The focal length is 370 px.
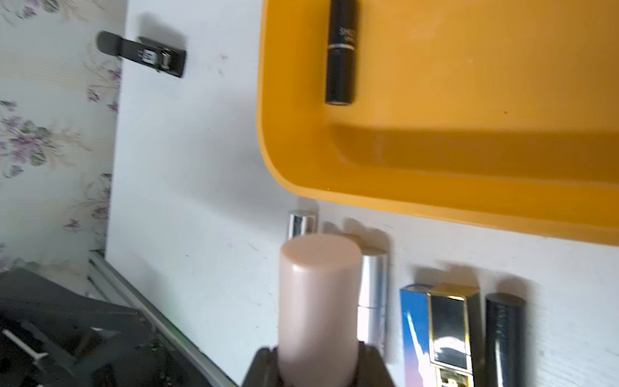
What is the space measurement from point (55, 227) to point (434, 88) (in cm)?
66.6

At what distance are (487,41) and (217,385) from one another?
386 mm

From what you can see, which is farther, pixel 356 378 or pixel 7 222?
pixel 7 222

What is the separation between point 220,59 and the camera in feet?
1.306

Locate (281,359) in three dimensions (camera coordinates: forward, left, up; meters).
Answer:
(0.084, 0.006, -0.033)

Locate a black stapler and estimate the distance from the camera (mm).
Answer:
[144,54], 439 mm

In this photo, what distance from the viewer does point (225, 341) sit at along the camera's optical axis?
39.7 centimetres

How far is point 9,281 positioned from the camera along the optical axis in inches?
7.62

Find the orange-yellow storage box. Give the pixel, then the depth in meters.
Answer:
(270,114), 0.254 meters

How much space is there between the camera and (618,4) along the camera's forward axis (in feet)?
0.549

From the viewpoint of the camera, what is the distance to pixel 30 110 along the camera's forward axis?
1.891ft

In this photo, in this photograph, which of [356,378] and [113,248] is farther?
[113,248]

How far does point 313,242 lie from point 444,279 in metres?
0.175

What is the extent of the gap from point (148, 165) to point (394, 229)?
389 mm

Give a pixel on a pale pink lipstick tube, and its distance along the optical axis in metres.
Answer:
(318, 285), 0.078 metres

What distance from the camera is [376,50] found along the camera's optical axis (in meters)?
0.258

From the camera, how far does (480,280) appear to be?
221mm

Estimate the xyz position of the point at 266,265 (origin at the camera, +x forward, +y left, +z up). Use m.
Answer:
(0.351, 0.040, -0.060)

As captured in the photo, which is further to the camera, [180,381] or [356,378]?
[180,381]

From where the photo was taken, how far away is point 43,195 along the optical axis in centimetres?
61.6

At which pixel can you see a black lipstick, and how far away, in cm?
[341,50], 25.8 cm
